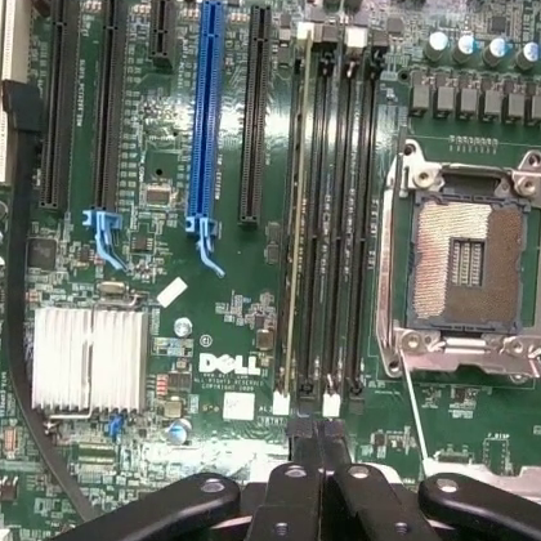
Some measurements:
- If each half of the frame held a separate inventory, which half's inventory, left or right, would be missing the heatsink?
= right
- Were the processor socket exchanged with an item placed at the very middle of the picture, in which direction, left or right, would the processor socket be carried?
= left
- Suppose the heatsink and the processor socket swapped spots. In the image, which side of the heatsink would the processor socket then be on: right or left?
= left
